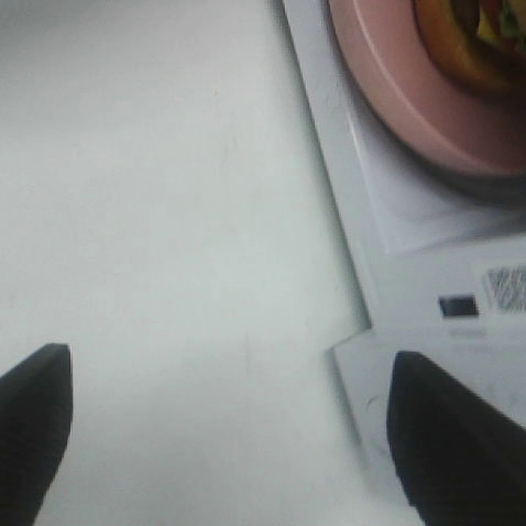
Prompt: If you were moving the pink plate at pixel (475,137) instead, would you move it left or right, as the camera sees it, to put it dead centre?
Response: left

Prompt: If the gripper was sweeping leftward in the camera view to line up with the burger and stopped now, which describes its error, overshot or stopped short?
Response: overshot

